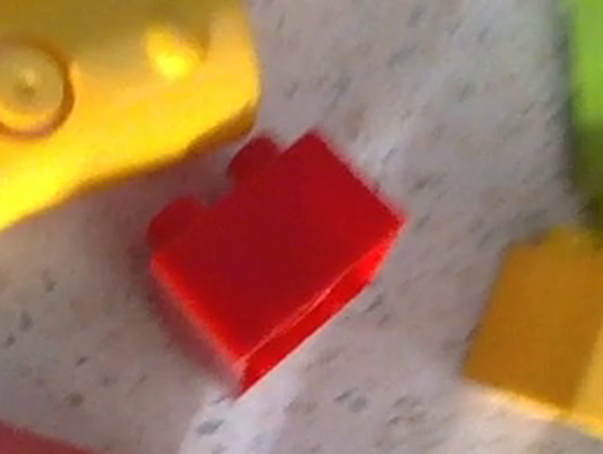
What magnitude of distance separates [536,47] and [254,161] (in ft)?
0.243

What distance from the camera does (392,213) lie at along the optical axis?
0.423 ft

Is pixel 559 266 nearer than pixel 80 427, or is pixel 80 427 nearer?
pixel 80 427

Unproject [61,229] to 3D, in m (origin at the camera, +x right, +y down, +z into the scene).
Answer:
(-0.038, 0.000, 0.143)

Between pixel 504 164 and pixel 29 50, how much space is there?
99mm

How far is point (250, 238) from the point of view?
0.409 feet

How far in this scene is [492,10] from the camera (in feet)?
0.576

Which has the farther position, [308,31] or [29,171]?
[308,31]

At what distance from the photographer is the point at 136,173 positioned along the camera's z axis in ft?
0.421

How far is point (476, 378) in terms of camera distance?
0.173 meters

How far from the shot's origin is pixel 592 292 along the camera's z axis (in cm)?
15.7

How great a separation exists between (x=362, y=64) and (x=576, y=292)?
54mm

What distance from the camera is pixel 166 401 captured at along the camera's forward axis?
0.498 feet

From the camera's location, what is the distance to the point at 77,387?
0.476ft

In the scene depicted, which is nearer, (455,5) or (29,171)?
(29,171)

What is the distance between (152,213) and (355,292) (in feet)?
0.119

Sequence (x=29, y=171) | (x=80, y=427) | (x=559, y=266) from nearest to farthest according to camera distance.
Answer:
(x=29, y=171)
(x=80, y=427)
(x=559, y=266)

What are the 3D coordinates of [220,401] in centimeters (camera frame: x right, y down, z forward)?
(-1.4, 3.0, 15.6)

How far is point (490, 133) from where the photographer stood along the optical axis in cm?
17.7

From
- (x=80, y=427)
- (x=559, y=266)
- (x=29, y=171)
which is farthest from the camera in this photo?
(x=559, y=266)

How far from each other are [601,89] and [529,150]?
17 millimetres

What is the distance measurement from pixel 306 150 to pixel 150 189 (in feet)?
0.103

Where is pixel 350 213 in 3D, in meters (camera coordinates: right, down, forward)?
(0.007, -0.002, 0.128)
